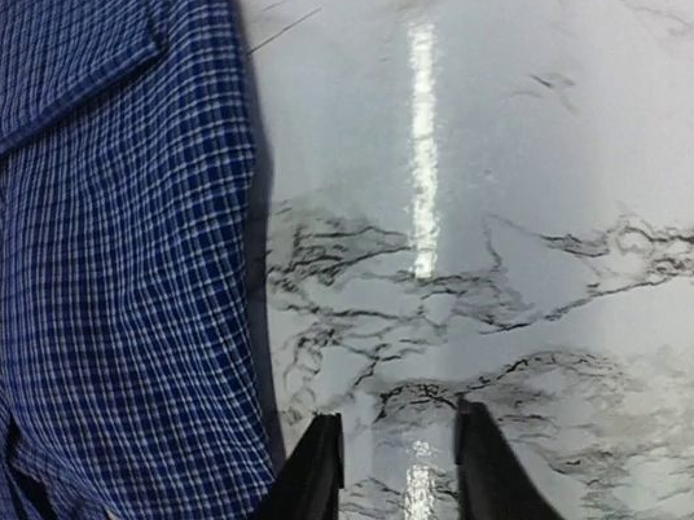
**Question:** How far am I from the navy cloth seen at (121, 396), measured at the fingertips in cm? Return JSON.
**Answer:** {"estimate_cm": 11.1}

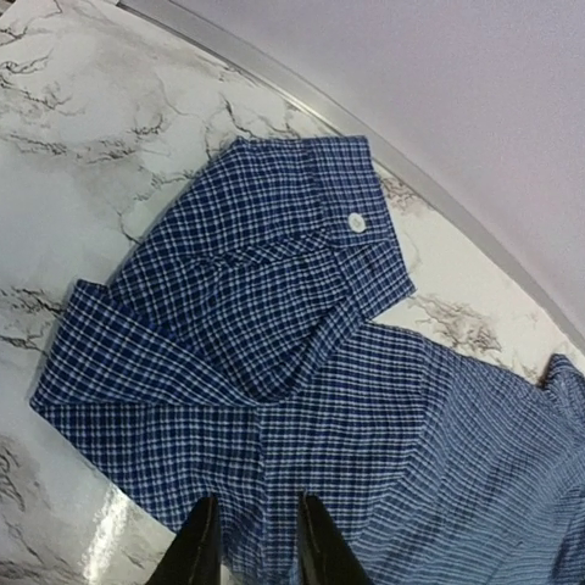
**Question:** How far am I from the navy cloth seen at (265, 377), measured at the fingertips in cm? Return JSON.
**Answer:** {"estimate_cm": 10.8}

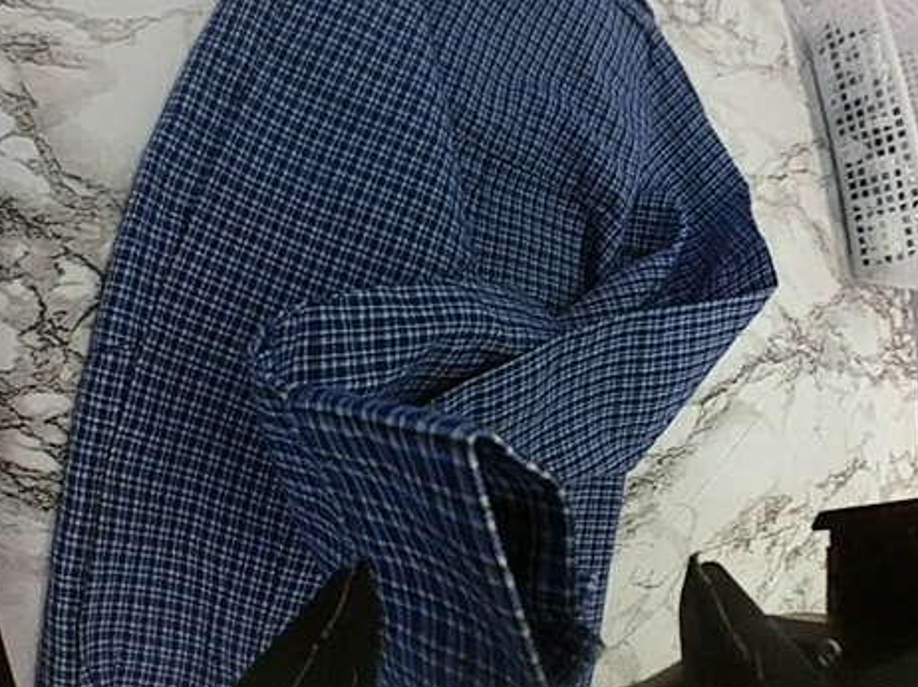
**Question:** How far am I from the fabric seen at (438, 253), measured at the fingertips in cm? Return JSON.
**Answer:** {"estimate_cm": 21.9}

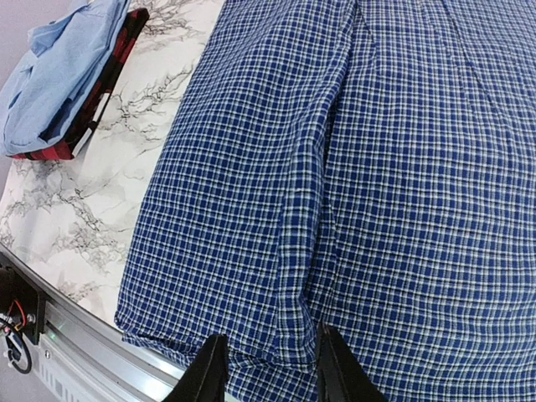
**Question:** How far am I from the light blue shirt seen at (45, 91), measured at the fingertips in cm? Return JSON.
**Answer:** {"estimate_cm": 33.1}

